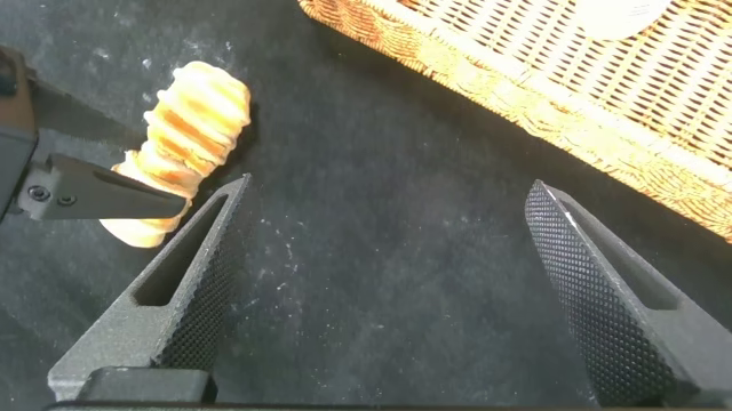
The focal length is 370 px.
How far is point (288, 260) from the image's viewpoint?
283mm

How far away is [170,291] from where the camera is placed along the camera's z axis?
0.088 metres

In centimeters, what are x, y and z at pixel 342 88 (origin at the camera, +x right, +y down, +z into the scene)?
(-1.6, -9.3, 28.5)

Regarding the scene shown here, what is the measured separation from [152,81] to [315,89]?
0.470 ft

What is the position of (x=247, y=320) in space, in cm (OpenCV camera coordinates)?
(-8.9, 8.5, 28.5)

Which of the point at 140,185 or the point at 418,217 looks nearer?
the point at 140,185

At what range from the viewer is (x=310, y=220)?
0.283 meters

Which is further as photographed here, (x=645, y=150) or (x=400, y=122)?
(x=400, y=122)

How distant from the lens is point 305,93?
0.290 meters

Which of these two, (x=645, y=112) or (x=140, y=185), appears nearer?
(x=140, y=185)

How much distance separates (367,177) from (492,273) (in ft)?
0.368

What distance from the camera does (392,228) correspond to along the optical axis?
0.893 feet

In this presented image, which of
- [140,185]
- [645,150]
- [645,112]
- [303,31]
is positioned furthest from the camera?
[303,31]

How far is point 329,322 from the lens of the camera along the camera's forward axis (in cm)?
27.5

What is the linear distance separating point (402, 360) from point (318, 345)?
62 millimetres

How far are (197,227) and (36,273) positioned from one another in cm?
32.1

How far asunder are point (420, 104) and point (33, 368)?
384mm

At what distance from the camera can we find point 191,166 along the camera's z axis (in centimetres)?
27.4

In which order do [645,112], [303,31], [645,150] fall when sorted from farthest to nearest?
1. [303,31]
2. [645,112]
3. [645,150]

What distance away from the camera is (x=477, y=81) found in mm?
238

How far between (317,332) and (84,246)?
0.698ft

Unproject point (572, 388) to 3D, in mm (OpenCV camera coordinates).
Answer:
(140, 120, 246)

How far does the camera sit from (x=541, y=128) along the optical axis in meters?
0.245
